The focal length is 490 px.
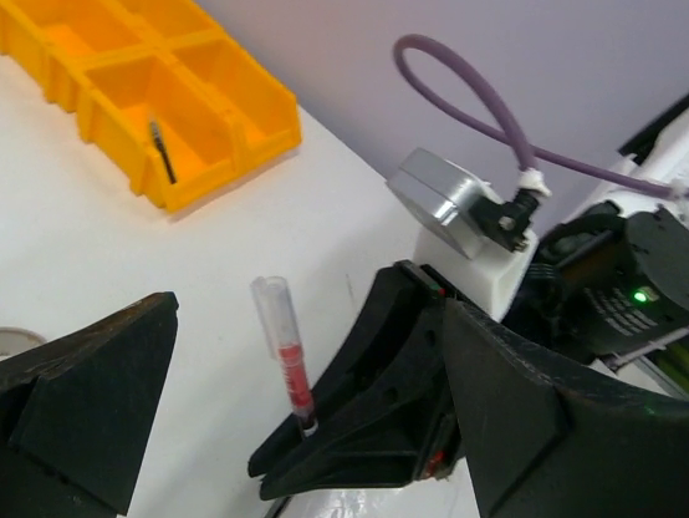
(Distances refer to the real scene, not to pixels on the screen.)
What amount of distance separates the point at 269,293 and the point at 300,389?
53 mm

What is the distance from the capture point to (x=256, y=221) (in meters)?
0.60

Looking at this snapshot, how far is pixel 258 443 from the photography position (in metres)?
0.45

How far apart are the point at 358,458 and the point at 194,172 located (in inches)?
17.72

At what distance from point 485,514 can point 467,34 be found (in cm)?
65.2

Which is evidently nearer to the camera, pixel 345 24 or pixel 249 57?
pixel 249 57

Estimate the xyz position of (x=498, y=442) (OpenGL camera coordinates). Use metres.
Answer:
(0.032, -0.038, -0.102)

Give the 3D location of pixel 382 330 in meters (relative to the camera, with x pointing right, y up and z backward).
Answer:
(0.018, -0.035, -0.238)

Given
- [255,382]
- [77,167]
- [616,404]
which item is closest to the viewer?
[616,404]

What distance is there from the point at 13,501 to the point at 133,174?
0.50 meters

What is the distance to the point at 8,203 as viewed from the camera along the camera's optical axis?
18.22 inches

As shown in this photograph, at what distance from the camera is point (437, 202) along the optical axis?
0.20 meters

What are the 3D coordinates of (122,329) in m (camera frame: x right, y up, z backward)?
(-0.051, -0.016, -0.110)

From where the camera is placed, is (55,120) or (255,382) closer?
(255,382)

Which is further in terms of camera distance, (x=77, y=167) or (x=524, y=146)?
(x=77, y=167)

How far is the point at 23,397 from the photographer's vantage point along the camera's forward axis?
0.07 metres

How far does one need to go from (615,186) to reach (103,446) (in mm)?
369

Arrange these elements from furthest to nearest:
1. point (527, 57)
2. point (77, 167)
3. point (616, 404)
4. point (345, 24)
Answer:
1. point (345, 24)
2. point (527, 57)
3. point (77, 167)
4. point (616, 404)

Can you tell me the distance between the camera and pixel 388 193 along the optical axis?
75.7 cm

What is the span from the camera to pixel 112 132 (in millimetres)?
512

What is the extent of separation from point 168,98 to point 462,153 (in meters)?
0.42

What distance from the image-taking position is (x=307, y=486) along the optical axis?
236 millimetres

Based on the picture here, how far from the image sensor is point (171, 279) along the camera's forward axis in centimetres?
50.0
